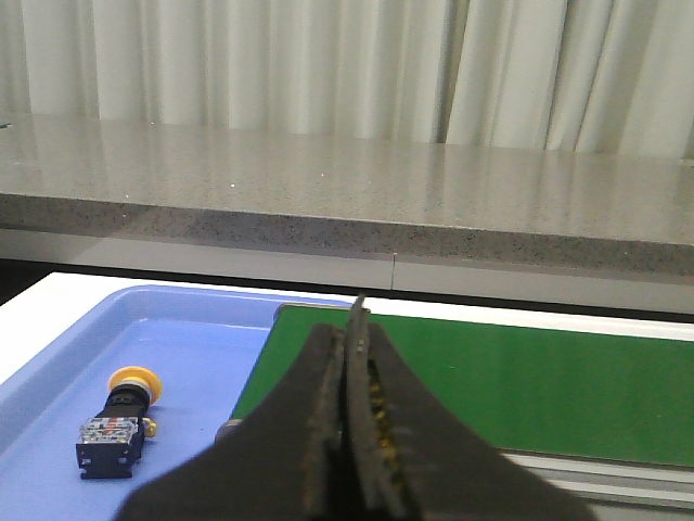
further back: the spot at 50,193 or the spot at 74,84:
spot at 74,84
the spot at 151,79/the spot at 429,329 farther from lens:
spot at 151,79
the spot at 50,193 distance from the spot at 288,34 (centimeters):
67
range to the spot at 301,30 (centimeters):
113
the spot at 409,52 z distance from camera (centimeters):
114
